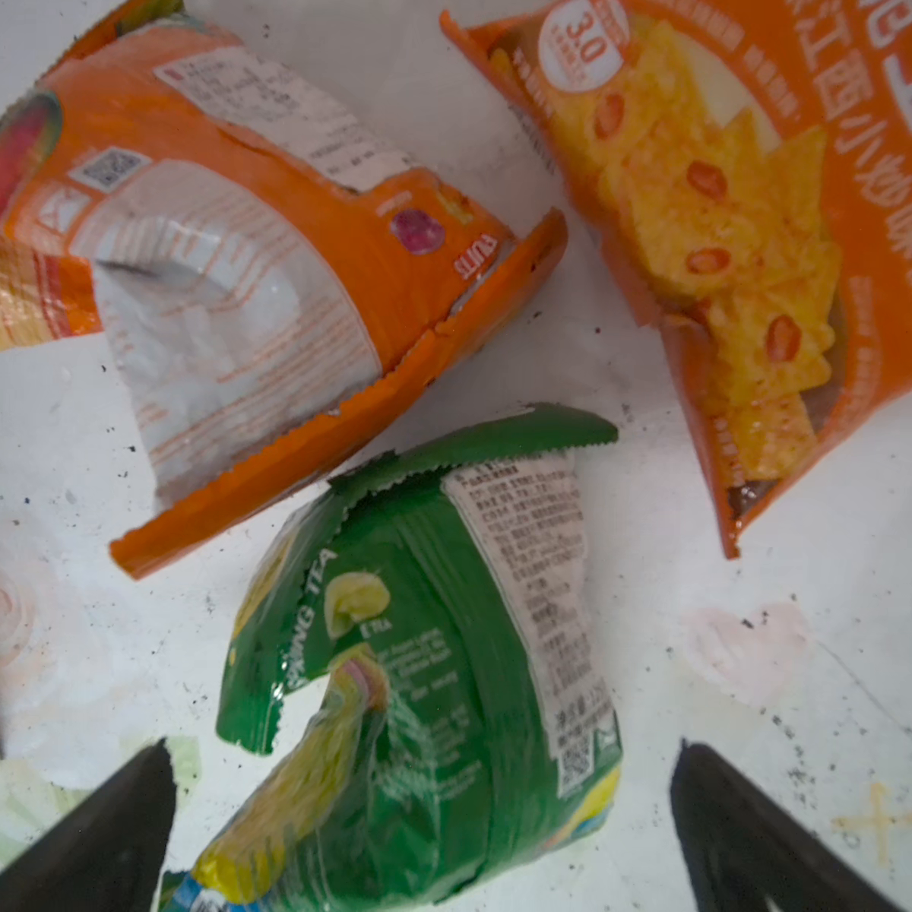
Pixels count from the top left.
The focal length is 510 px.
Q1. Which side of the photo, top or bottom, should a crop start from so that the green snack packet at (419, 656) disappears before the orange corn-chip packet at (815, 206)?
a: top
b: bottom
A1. b: bottom

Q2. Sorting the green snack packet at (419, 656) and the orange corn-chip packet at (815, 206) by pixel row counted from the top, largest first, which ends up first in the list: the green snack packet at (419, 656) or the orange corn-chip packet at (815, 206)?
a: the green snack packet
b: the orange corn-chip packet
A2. a: the green snack packet

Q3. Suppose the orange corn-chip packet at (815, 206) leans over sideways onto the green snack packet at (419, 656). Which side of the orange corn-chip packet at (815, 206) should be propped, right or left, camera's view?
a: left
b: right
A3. a: left

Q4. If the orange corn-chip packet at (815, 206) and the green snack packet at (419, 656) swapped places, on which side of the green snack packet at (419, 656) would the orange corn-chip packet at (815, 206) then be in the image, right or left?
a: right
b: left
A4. b: left

